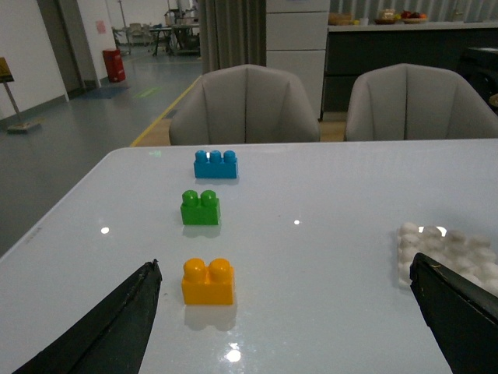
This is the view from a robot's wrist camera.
What's the yellow block seen at column 206, row 284's width?
Somewhere near 2.5 in.
What distance is the yellow block seen at column 206, row 284 from the camera at?
Close to 15.0 in.
